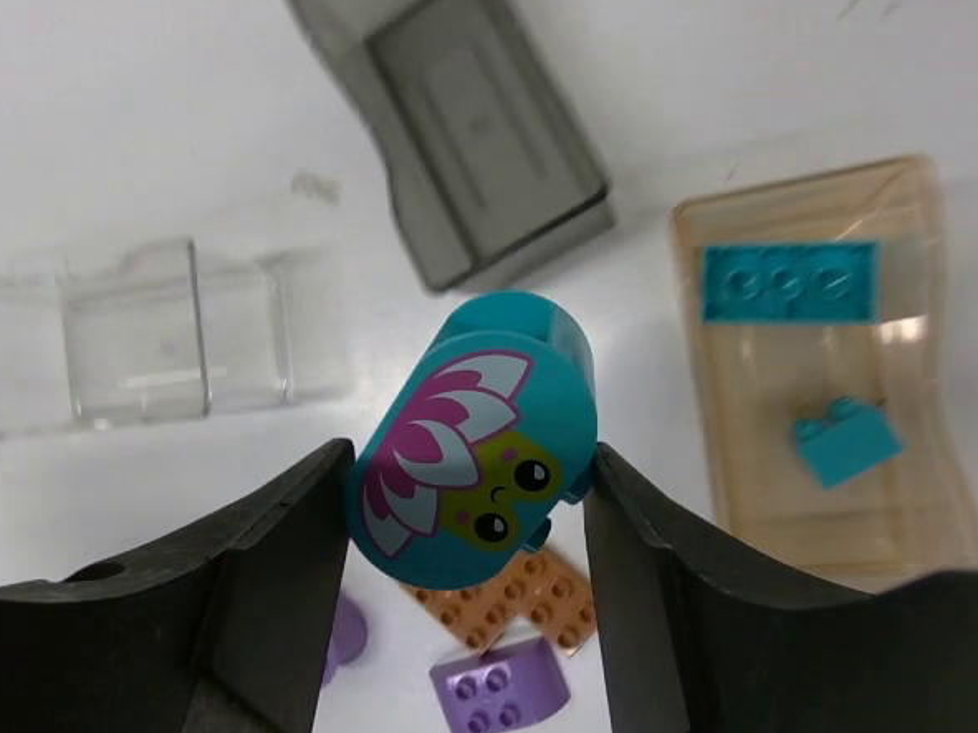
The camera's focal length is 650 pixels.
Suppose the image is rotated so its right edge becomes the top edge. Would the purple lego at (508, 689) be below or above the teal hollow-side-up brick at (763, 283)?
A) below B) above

A

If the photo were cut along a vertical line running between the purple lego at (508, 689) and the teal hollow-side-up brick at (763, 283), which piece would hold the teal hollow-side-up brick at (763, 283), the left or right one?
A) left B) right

B

